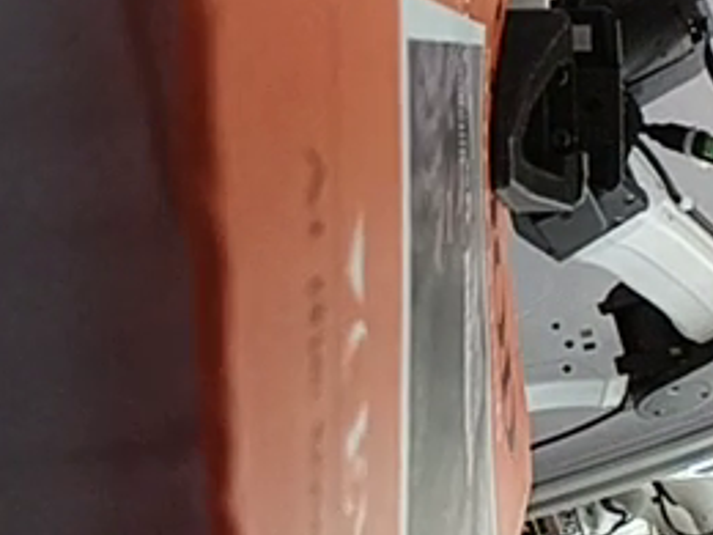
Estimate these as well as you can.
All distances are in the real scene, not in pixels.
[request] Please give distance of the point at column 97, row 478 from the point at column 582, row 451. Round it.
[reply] roughly 87 cm
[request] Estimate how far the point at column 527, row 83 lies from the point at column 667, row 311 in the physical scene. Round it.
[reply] About 35 cm apart.
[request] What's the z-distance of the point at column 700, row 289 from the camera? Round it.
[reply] It's about 56 cm away.
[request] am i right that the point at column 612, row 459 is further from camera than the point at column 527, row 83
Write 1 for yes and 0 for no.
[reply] 1
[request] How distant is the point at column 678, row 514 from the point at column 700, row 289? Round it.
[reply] The distance is about 172 cm.
